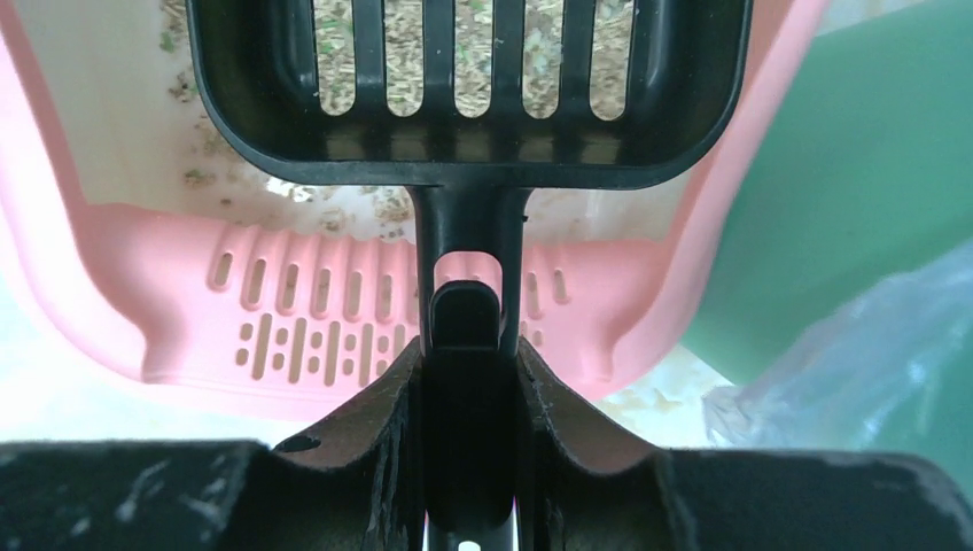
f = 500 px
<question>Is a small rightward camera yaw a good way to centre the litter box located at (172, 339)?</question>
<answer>No.</answer>
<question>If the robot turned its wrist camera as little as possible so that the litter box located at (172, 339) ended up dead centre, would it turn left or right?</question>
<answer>Left.</answer>
